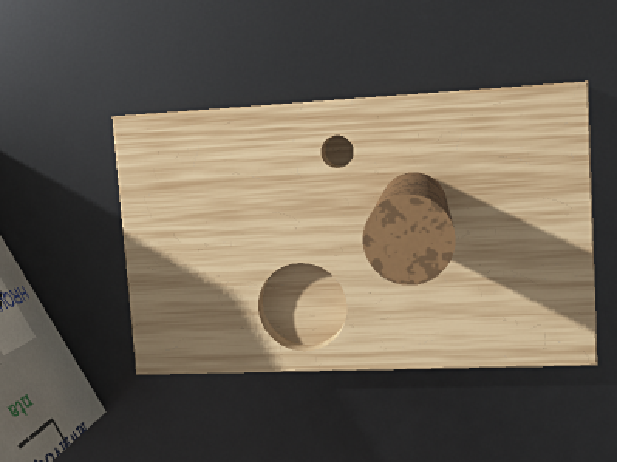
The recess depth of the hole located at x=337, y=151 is 0.9 cm.
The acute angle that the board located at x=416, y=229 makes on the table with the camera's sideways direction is 4°.
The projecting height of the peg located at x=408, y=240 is 5.8 cm.
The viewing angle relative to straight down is 12°.
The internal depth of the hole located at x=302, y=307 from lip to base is 0.6 cm.
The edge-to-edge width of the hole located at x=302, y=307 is 2.3 cm.
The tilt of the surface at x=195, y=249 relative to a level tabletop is 0°.
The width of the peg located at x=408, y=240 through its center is 1.6 cm.
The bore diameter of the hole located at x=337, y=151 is 0.8 cm.
